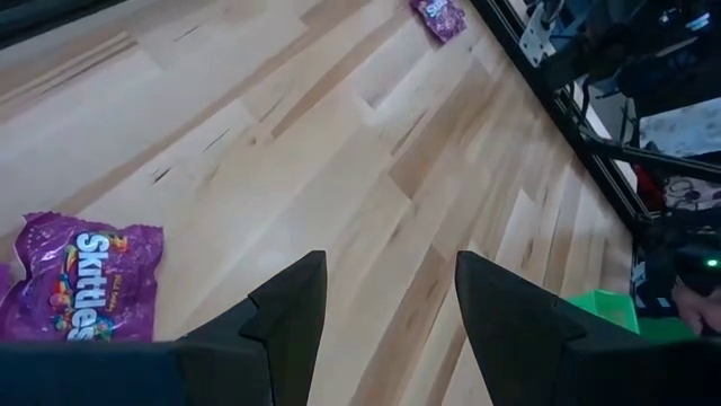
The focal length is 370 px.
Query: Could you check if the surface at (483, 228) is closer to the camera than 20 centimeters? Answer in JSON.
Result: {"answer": false}
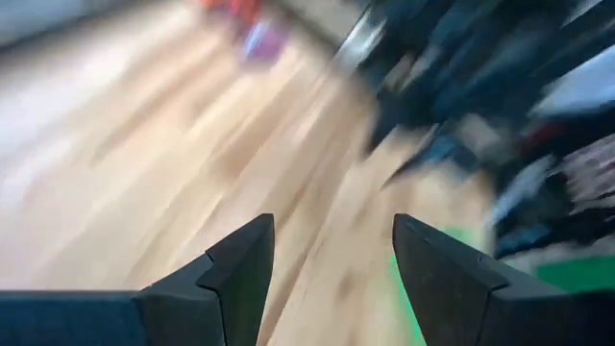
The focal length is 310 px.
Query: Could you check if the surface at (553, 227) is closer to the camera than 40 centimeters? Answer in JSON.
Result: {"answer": false}
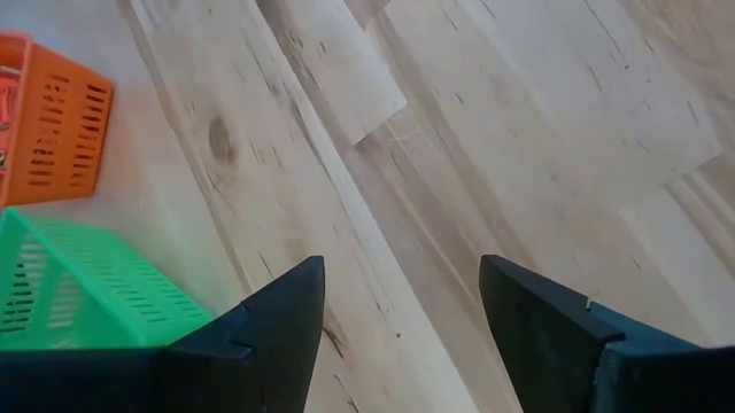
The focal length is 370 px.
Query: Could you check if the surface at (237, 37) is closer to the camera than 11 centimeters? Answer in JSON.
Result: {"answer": false}
